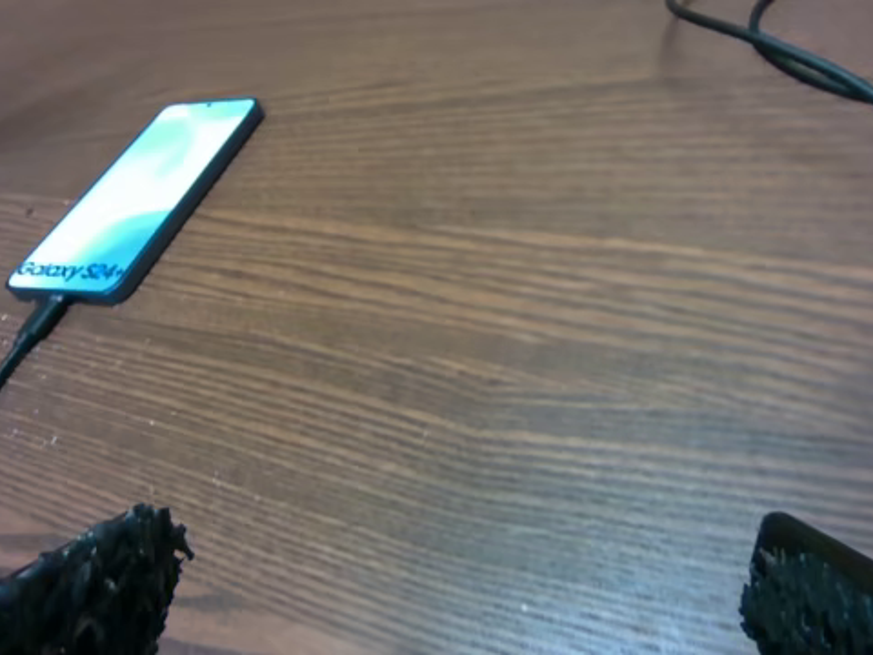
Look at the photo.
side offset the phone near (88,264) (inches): left 7.3
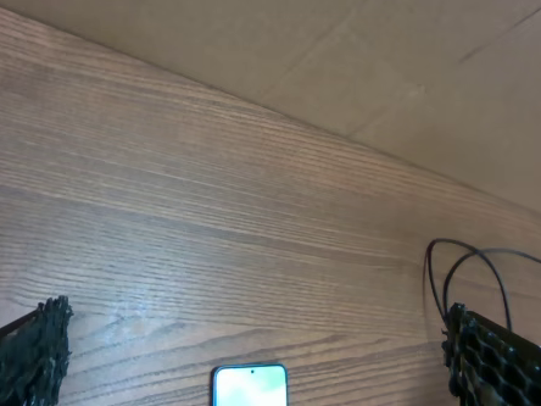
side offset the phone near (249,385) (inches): left 0.4
